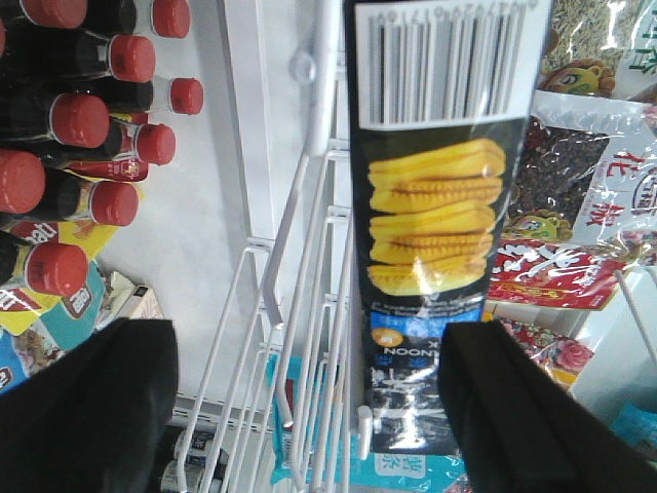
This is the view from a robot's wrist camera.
Give me the range from the camera to the surface at <61, 353>.
(A) 53 cm
(B) 85 cm
A
Tell me how far it is between the surface at <559, 153> and the surface at <392, 153>.
(A) 54 cm
(B) 32 cm
B
For the surface at <401, 353> and the surface at <371, 17>, how much farther from the camera is the first?
(A) 7 cm
(B) 4 cm
A
Could you estimate how far the surface at <392, 153> is from the camera?
(A) 23 cm
(B) 11 cm
B
